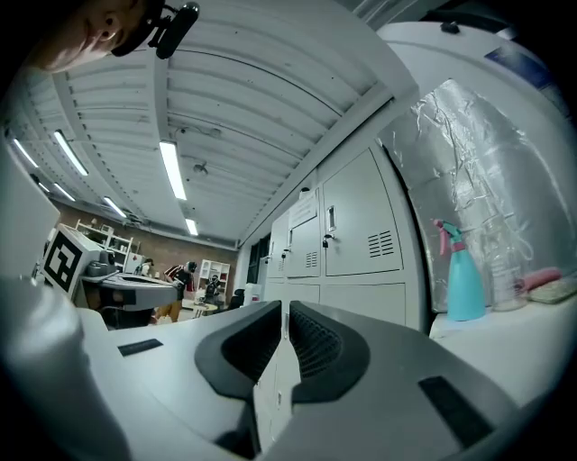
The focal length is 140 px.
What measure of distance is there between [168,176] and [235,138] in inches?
42.94

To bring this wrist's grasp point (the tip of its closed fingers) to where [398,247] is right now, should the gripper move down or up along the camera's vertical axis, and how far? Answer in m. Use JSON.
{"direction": "up", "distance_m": 0.026}

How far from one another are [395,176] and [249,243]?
175.41 inches

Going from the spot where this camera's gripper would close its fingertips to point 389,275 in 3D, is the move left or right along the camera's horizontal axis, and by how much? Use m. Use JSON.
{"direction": "right", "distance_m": 0.259}

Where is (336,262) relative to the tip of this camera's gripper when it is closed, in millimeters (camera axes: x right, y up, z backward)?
(184, -38, -332)

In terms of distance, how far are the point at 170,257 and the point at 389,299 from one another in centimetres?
578.8

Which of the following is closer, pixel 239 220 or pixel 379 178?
pixel 379 178

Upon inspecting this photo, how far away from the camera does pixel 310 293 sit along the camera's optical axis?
515 millimetres

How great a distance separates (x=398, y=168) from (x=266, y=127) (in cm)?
147.1

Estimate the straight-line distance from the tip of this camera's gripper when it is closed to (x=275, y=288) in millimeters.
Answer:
744

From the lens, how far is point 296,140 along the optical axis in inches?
55.94

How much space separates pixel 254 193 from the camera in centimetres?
242.1

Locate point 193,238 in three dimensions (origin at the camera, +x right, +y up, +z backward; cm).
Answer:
(-329.6, -8.9, -442.6)

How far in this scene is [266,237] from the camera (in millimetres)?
3778

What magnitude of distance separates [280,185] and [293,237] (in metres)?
1.677

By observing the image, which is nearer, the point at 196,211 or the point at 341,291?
the point at 341,291

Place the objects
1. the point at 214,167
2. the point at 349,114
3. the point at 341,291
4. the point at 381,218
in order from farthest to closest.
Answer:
the point at 214,167 > the point at 349,114 > the point at 341,291 > the point at 381,218

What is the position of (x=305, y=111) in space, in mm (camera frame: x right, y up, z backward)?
(209, 1252, -1081)

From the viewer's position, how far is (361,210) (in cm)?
39.4

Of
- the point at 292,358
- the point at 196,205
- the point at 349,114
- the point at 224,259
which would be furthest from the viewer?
the point at 224,259

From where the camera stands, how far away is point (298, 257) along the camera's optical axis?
64.6 centimetres

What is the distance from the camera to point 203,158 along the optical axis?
1.667 meters

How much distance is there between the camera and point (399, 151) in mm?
347

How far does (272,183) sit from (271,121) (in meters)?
1.012

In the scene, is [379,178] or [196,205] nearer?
[379,178]

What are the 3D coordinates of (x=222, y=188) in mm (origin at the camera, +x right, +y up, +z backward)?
(-1144, 869, -2319)

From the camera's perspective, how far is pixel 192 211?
124.41 inches
